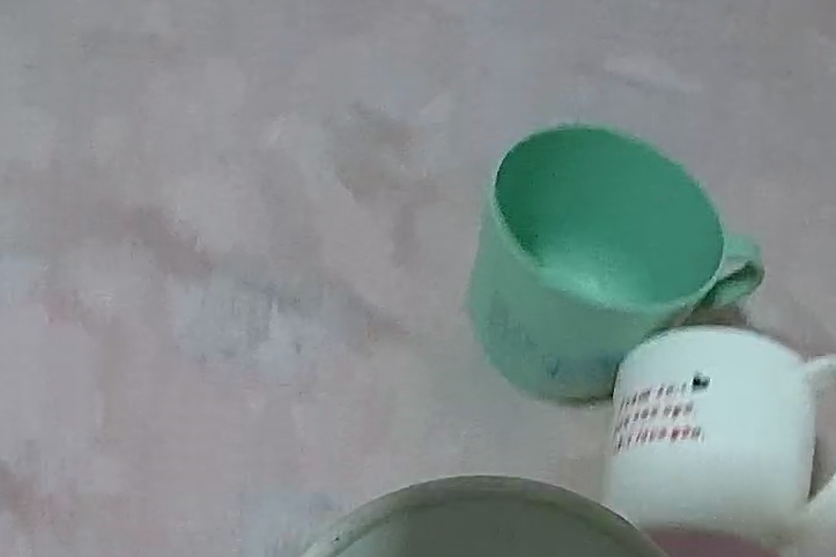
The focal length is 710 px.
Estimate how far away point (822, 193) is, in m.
0.413
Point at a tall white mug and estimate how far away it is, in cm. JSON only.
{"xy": [711, 446], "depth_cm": 22.2}
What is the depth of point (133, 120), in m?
0.358
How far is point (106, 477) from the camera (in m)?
0.244
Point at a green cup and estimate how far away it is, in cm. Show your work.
Position in the image: (601, 243)
Edge pixels: (476, 331), (690, 177)
Size in pixels = sqrt((690 - 476)^2 + (331 - 177)^2) = 264 px
Physical size: about 11.2 cm
Depth = focal length * physical size / size in pixels = 710 * 11.2 / 264 = 30.1 cm
